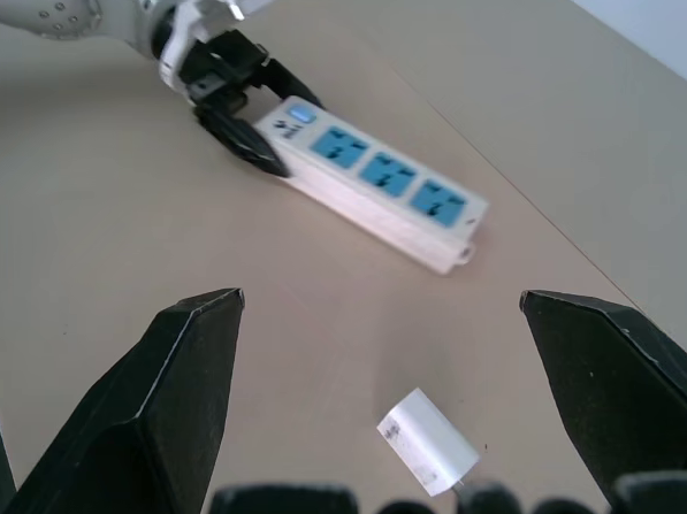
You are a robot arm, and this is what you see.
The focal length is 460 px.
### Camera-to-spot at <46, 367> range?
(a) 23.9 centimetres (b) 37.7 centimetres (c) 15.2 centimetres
a

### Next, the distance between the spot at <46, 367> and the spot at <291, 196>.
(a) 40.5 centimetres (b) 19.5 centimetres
b

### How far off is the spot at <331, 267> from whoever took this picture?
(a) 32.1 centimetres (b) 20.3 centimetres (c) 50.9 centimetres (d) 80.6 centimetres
a

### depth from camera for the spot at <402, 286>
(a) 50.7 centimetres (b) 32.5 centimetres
b

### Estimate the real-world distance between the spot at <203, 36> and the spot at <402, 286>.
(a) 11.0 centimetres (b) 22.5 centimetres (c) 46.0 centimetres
b

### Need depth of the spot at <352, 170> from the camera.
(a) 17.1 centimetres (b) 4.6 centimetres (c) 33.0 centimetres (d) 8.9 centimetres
c

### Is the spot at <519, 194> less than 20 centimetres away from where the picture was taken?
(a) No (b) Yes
a

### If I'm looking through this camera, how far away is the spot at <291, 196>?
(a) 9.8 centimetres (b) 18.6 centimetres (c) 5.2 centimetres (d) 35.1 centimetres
d

